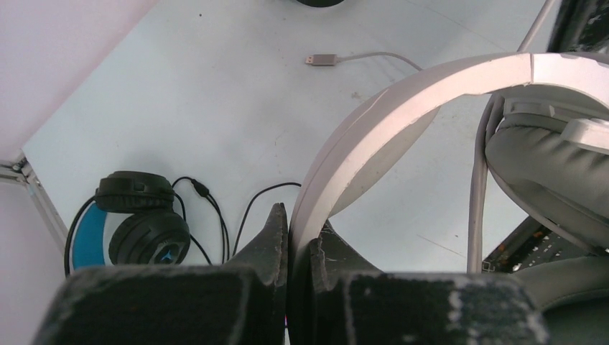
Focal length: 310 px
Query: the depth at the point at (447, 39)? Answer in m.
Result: 0.434
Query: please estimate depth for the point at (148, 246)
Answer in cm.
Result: 38.5
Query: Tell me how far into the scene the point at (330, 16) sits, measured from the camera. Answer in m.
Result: 0.489
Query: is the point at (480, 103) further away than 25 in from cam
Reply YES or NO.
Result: NO
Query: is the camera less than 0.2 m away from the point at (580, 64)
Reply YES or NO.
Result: YES
